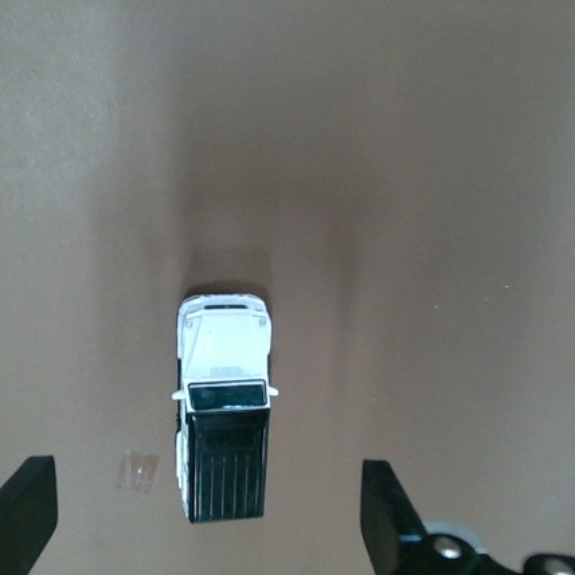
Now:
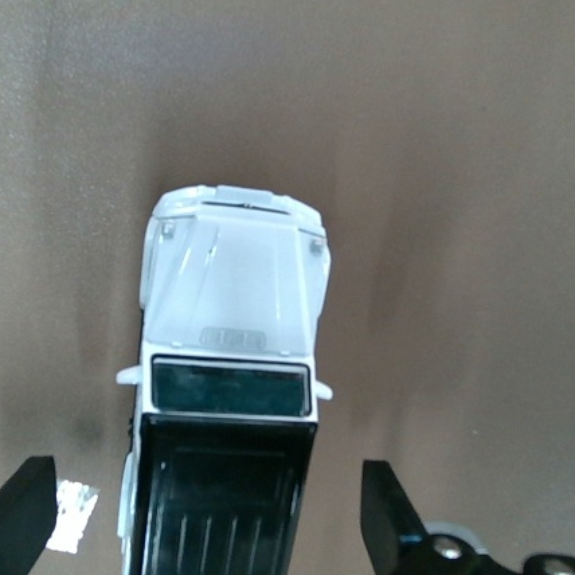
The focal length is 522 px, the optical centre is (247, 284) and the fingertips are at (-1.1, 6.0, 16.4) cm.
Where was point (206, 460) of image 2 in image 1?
[219, 431]
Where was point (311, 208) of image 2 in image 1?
[258, 298]
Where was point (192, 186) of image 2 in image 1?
[198, 294]
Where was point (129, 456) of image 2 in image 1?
[179, 433]
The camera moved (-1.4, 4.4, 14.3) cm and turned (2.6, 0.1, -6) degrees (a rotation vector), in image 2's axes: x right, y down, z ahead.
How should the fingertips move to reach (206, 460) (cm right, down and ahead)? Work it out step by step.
In image 1: (219, 431)
Lens distortion: small
With the camera's turn undone = (219, 431) rotated by (-2.6, -0.1, 6) degrees = (201, 453)
Disparity in y = 453 - 460 = -7 px, too small to triangulate
Depth by eye ~ 12.2 cm
Right of the camera = (x - centre x) * depth / focal length = (206 - 247) * 12.2 / 522 = -1.0 cm
Down from the camera = (y - centre y) * depth / focal length = (460 - 284) * 12.2 / 522 = 4.1 cm
Offset = (right, down, depth) - fingertips = (-1.0, 4.1, 12.2) - (-1.1, 6.0, 16.4) = (0.1, -1.9, -4.2) cm
If I closed now, would that point be between the fingertips? no
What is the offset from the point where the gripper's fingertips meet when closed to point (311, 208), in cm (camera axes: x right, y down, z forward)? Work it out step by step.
In image 1: (258, 298)
Lens distortion: small
With the camera's turn undone = (258, 298) rotated by (-2.6, -0.1, 6) degrees = (254, 323)
Disparity in y = 323 - 208 = 115 px
Pixels from centre = 323 - 284 = 39 px
Depth = (focal length * move down - pixels from centre * move ahead) / disparity = (522 * 4.4 - 39 * 14.3) / 115 = (2296.8 - 557.7) / 115 = 1739.1 / 115 = 15.1 cm
Right of the camera = (x - centre x) * depth / focal length = (311 - 247) * 15.1 / 522 = 1.9 cm
Down from the camera = (y - centre y) * depth / focal length = (208 - 284) * 15.1 / 522 = -2.2 cm
Offset = (right, down, depth) - fingertips = (1.9, -2.2, 15.1) - (-1.1, 6.0, 16.4) = (3.0, -8.2, -1.3) cm
If I closed now, would that point be between the fingertips? no
